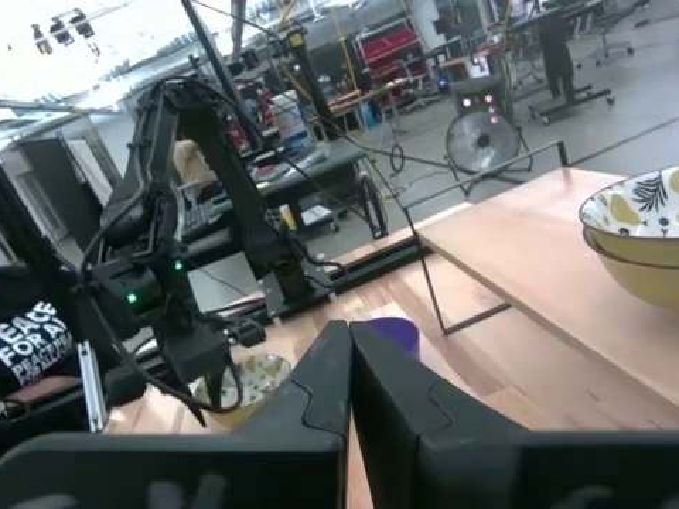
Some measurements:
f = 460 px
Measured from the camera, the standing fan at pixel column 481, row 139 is 3.261m away.
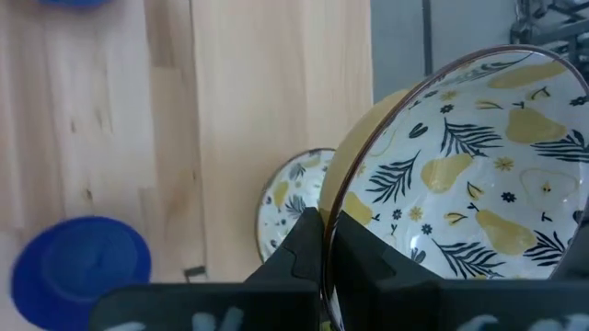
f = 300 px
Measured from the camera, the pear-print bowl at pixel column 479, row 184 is 0.155m away.
